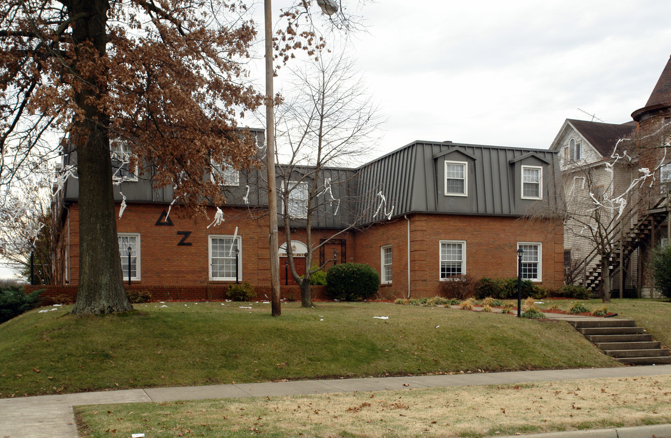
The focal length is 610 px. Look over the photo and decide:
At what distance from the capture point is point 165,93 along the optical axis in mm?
12633

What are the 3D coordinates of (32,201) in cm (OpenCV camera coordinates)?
(-1600, -92, 3200)

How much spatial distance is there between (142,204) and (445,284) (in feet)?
42.2

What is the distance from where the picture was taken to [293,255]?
28.3 meters

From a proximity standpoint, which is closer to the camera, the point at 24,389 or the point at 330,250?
the point at 24,389

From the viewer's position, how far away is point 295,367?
11883 mm

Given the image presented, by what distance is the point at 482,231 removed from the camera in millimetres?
26594

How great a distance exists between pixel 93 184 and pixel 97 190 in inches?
6.1

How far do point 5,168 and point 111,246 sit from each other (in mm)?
2790

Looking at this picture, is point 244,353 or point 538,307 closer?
point 244,353

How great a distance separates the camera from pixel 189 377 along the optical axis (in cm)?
1100

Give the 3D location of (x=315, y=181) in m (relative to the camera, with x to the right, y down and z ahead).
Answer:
(-0.62, -1.16, 18.86)

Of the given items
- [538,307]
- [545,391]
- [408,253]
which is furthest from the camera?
[408,253]

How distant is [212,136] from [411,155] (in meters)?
13.7

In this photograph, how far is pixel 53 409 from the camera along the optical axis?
8.43 metres

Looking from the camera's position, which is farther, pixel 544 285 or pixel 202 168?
pixel 544 285

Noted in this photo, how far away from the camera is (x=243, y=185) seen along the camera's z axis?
82.1 ft

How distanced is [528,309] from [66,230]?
19.8 m

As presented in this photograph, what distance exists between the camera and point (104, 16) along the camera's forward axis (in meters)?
13.7

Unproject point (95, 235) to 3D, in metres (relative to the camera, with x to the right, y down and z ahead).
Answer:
(-5.27, 0.37, 13.32)

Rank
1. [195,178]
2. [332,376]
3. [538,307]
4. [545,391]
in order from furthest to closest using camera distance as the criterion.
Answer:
1. [538,307]
2. [195,178]
3. [332,376]
4. [545,391]

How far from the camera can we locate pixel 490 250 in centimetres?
2662

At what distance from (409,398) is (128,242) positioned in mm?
17811
